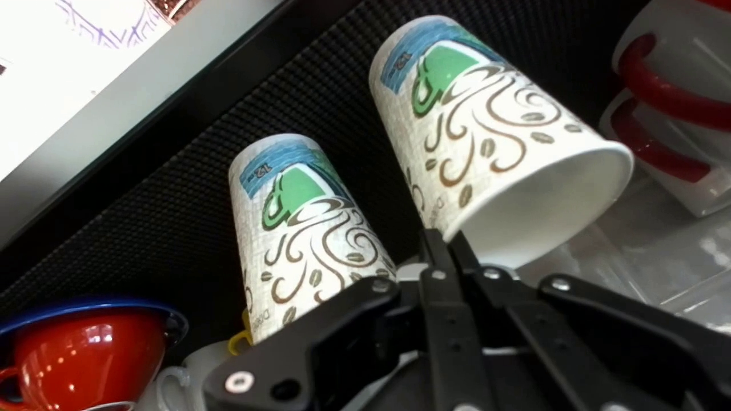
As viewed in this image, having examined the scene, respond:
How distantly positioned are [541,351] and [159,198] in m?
0.216

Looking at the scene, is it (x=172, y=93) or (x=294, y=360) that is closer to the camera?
(x=294, y=360)

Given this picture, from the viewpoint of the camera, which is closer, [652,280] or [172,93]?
[172,93]

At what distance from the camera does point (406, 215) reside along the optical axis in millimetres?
376

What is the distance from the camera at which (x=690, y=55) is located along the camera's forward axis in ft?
0.822

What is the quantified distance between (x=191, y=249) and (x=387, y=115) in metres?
0.171

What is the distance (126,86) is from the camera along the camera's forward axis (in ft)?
0.692

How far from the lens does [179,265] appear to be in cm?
29.8

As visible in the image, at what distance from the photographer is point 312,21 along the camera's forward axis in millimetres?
183

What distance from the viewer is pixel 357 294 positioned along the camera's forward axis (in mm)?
117

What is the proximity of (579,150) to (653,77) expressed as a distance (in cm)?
15.3

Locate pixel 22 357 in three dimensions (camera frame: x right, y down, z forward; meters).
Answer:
(-0.225, 0.097, 0.273)

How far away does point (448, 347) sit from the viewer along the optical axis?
0.088m

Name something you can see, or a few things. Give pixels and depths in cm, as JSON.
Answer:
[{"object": "red cup", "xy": [92, 354], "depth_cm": 27.5}, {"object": "blue bowl", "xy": [103, 305], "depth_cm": 26.5}]

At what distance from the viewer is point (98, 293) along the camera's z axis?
11.06 inches

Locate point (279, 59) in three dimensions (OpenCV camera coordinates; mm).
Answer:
(-41, -69, 193)

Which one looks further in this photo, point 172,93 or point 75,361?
point 75,361

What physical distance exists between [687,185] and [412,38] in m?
0.268
